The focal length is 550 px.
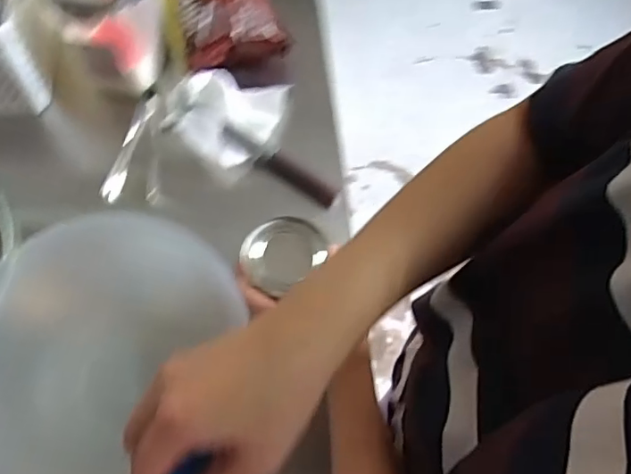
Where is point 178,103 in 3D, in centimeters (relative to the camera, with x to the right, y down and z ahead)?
(-16.3, -15.7, 62.4)

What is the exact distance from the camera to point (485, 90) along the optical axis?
1.64 meters

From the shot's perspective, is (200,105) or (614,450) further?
(200,105)

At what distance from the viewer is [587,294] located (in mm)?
259

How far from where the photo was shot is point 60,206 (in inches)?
29.80

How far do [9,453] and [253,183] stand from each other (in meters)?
0.36

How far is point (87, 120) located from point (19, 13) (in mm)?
161

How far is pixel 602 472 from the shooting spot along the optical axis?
0.694 ft

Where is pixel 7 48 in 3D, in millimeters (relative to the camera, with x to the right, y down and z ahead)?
(-320, -195, 537)

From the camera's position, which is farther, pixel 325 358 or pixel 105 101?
pixel 105 101

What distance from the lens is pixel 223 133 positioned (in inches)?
24.45

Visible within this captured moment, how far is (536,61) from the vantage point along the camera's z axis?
170.5cm

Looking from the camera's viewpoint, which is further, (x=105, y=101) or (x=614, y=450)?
(x=105, y=101)

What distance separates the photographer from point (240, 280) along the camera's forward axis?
18.07 inches

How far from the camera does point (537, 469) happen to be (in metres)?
0.24

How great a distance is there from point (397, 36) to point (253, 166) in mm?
1218

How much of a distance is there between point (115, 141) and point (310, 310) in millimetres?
528

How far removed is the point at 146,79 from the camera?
2.075 ft

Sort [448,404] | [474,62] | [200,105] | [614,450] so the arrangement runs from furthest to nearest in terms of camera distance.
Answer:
[474,62]
[200,105]
[448,404]
[614,450]

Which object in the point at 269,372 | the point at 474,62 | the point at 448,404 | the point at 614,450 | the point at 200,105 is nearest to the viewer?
the point at 614,450

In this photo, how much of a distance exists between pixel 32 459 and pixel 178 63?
0.49m

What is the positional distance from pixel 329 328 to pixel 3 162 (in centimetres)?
60.4

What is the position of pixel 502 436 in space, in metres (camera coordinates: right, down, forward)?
(0.089, 0.096, 0.282)
